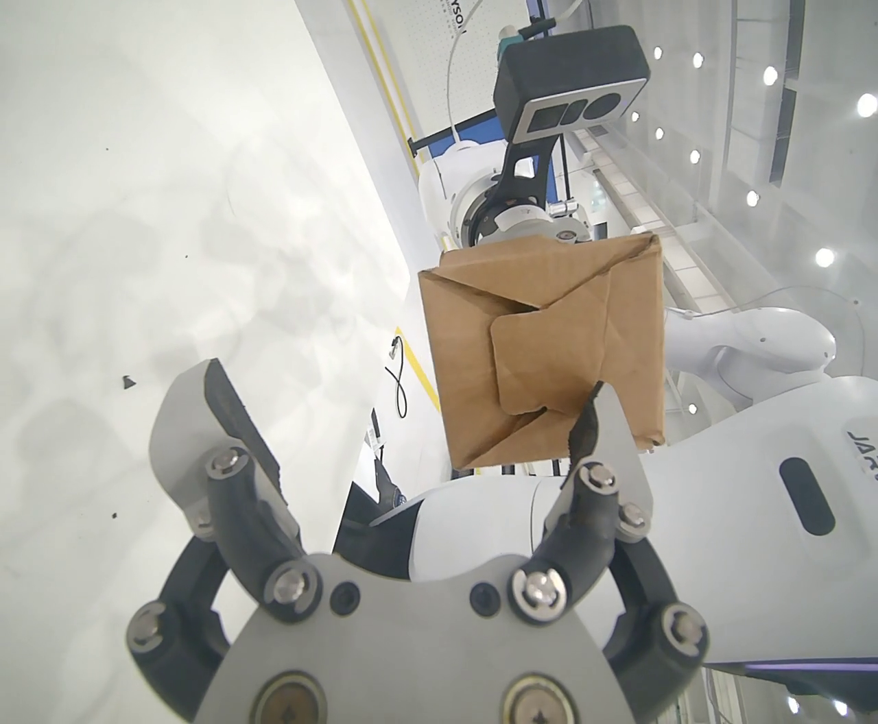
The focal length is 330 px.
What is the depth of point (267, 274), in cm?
32.1
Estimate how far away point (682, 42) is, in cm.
410.0
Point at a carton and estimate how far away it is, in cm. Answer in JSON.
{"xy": [549, 309], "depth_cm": 11.8}
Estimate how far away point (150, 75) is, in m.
0.225
